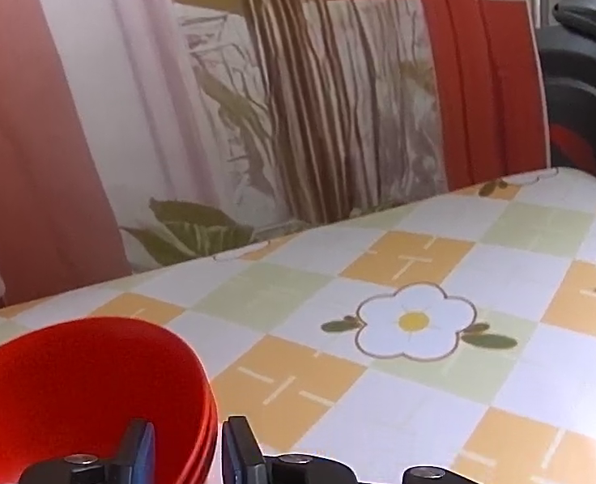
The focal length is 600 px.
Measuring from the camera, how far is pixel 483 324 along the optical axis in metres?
0.263

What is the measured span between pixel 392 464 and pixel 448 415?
0.103 ft

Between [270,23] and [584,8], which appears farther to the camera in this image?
[584,8]

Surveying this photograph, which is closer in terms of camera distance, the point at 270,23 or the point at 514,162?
the point at 270,23

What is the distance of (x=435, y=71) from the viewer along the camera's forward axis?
0.483m

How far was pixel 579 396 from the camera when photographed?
214 millimetres

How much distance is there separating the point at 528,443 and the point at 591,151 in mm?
483

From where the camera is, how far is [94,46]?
41.9 cm

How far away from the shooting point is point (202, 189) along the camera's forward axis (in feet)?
1.607

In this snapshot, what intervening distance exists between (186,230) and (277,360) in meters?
0.253

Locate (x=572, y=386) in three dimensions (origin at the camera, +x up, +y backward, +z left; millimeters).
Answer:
(-54, -220, -112)

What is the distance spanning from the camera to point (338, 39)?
0.462m

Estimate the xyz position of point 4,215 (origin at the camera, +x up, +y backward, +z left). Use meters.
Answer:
(0.025, -0.457, 0.240)

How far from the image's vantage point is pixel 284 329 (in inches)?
11.25

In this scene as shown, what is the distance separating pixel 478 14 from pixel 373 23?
9.5 centimetres

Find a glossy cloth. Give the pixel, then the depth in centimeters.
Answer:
(577, 371), 22.5 centimeters

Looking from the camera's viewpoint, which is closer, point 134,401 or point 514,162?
point 134,401

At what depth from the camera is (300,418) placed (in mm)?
233
